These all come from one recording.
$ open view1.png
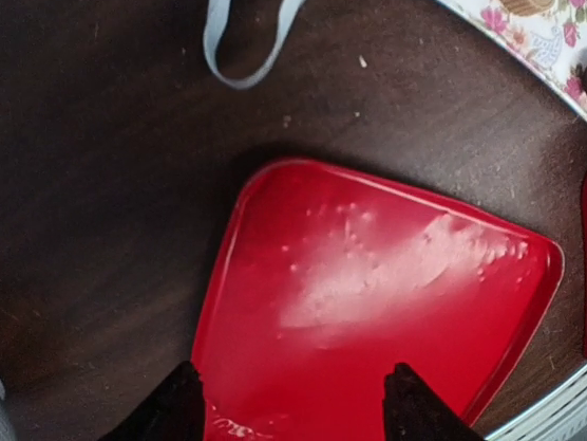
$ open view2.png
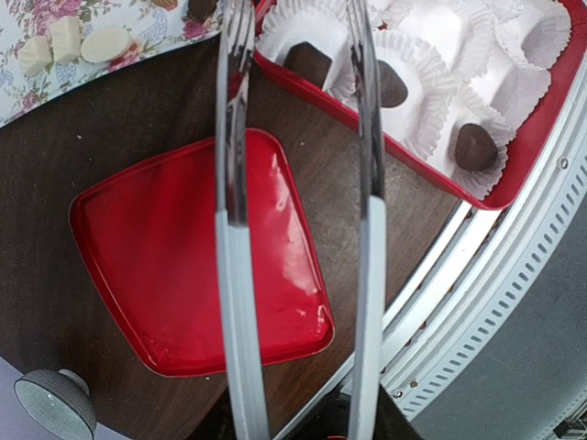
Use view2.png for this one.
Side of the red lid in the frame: left.
